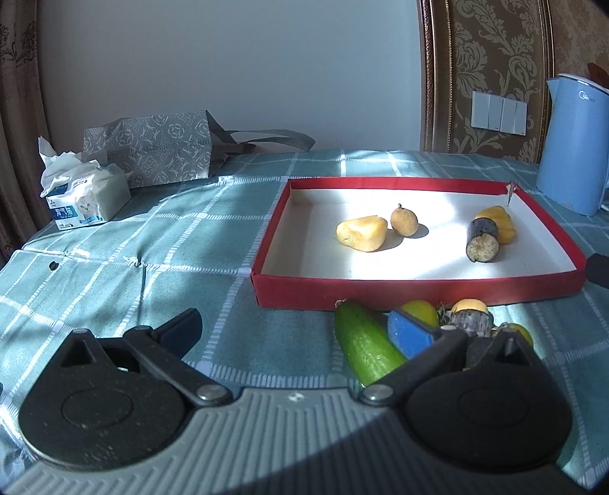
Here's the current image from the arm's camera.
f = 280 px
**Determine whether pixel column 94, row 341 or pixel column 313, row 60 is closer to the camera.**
pixel column 94, row 341

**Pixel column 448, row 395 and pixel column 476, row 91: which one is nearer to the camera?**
pixel column 448, row 395

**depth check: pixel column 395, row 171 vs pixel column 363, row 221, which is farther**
pixel column 395, row 171

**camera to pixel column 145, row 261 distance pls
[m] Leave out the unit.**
0.281

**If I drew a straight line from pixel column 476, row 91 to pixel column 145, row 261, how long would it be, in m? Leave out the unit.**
0.726

